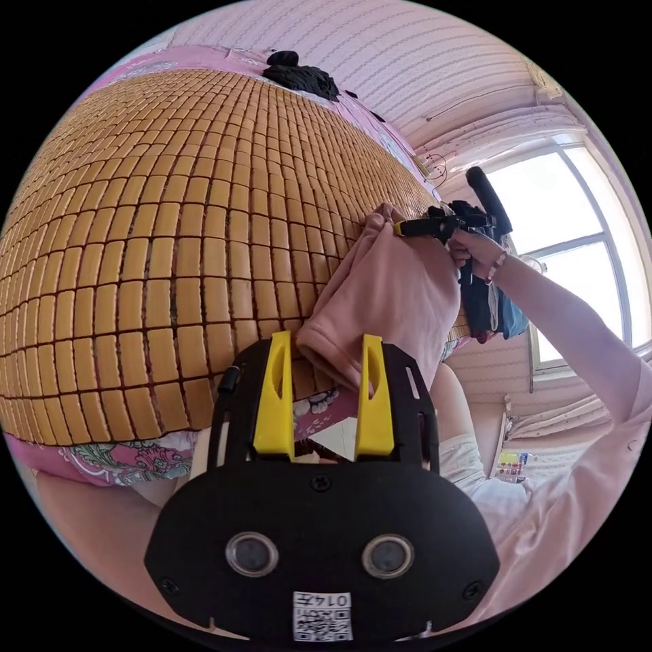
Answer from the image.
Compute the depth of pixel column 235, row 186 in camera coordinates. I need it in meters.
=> Somewhere near 0.153m.
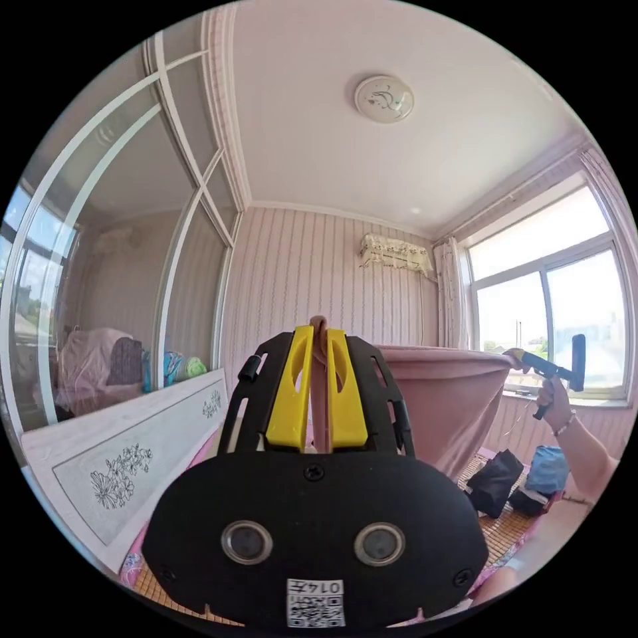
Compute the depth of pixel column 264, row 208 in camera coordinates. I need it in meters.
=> Somewhere near 2.167m.
